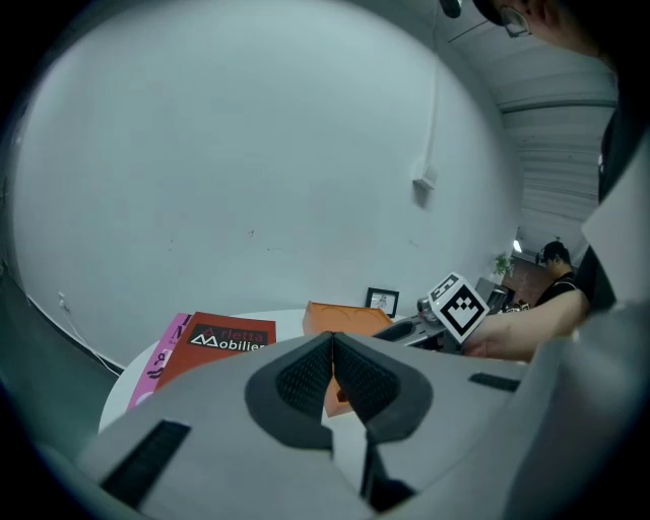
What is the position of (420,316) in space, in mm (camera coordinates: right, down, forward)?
(162, 99, 231)

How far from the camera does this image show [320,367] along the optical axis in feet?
0.284

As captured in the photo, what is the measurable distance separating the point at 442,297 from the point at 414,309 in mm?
648

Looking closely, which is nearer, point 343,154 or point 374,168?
point 343,154

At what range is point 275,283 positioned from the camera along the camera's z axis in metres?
0.466

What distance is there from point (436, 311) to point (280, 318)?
0.398 meters

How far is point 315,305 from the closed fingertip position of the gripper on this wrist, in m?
0.321

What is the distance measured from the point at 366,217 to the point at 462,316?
0.397m

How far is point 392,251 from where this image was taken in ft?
1.841

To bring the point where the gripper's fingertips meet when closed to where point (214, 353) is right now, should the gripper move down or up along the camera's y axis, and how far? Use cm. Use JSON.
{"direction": "down", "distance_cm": 9.8}

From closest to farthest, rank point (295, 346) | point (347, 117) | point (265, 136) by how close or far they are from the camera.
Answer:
point (295, 346)
point (265, 136)
point (347, 117)

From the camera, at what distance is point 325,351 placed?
0.309ft

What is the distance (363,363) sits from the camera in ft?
0.240

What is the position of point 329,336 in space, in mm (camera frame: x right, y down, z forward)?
(2, 54, 99)

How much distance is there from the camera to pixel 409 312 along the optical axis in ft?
2.330

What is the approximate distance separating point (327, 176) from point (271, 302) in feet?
1.413

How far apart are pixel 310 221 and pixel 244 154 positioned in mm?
264

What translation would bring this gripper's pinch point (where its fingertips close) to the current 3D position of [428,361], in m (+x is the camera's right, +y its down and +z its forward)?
(0.044, -0.001, -0.049)

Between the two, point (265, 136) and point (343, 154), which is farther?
point (343, 154)

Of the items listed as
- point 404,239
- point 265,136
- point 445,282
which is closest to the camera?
point 445,282

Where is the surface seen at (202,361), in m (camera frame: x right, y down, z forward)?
(-0.187, 0.154, 0.168)

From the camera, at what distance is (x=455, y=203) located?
0.601 meters

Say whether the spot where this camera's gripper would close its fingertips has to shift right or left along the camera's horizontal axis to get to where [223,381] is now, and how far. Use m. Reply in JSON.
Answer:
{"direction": "left", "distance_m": 0.052}

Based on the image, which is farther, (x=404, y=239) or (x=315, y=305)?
(x=404, y=239)

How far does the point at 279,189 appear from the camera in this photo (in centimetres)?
39.2

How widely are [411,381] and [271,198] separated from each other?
0.449 metres

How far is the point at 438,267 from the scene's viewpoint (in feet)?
2.241
